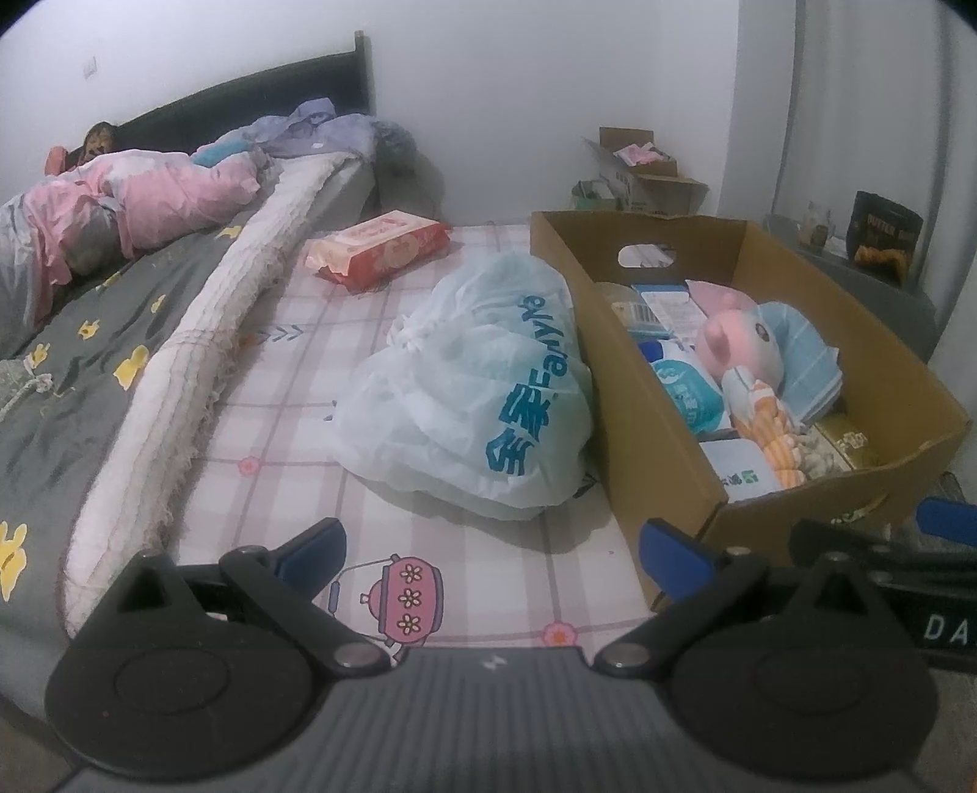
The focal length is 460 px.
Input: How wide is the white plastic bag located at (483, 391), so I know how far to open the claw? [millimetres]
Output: 150
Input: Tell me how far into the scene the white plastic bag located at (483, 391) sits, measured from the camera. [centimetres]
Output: 26.3
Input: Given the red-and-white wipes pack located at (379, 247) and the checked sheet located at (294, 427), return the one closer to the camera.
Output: checked sheet
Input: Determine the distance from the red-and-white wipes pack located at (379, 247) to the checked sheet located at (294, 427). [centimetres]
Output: 30.0
